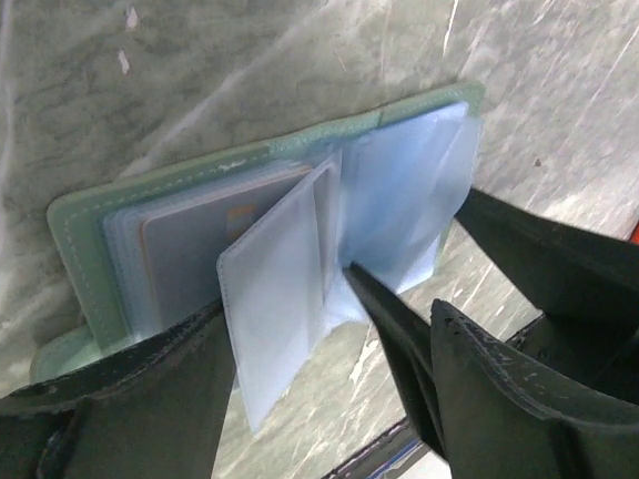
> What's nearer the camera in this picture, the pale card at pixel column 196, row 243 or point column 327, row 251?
The pale card at pixel column 196, row 243.
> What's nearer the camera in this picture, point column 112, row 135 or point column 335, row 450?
Point column 112, row 135.
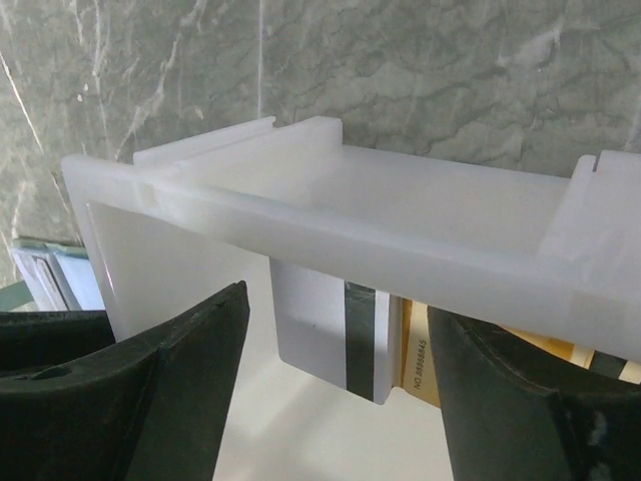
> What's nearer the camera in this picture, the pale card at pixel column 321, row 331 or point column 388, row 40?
Point column 388, row 40.
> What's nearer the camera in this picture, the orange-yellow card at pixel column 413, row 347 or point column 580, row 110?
Point column 580, row 110.
